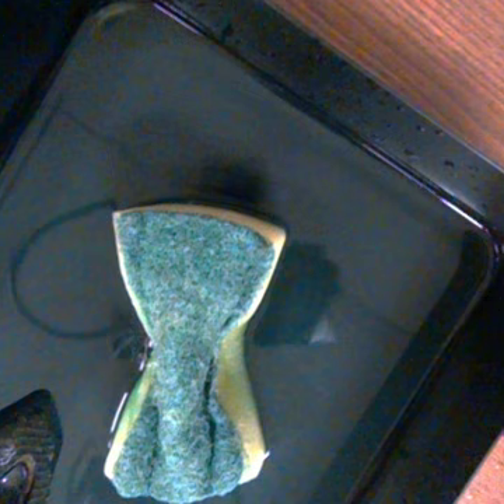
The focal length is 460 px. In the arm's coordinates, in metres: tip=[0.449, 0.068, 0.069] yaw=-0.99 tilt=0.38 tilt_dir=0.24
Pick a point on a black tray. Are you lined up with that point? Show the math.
Black tray: pixel (196, 107)
Spot straight below the gripper: (256, 324)
Error right in the picture ≈ -0.021 m
Error up in the picture ≈ 0.079 m
Picture right, in the arm's axes = (cos(yaw), sin(yaw)) = (cos(-0.99), sin(-0.99)) = (0.549, -0.836)
Picture up, in the arm's axes = (-sin(yaw), cos(yaw)) = (0.836, 0.549)
Move = error right · picture right + error up · picture up = -0.021 · (0.549, -0.836) + 0.079 · (0.836, 0.549) = (0.055, 0.061) m
Target = tip + move = (0.449, 0.068) + (0.055, 0.061) = (0.504, 0.129) m
Length of the move = √(0.055² + 0.061²) = 0.082 m
Lined up (within 0.02 m)? 0.082 ≥ 0.02, so no
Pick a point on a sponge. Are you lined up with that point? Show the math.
Sponge: pixel (196, 251)
Spot straight below the gripper: (256, 324)
Error right in the picture ≈ -0.020 m
Error up in the picture ≈ 0.031 m
Picture right, in the arm's axes = (cos(yaw), sin(yaw)) = (cos(-0.99), sin(-0.99)) = (0.549, -0.836)
Picture up, in the arm's axes = (-sin(yaw), cos(yaw)) = (0.836, 0.549)
Move = error right · picture right + error up · picture up = -0.020 · (0.549, -0.836) + 0.031 · (0.836, 0.549) = (0.015, 0.034) m
Target = tip + move = (0.449, 0.068) + (0.015, 0.034) = (0.464, 0.102) m
Length of the move = √(0.015² + 0.034²) = 0.037 m
Lined up (within 0.02 m)? 0.037 ≥ 0.02, so no
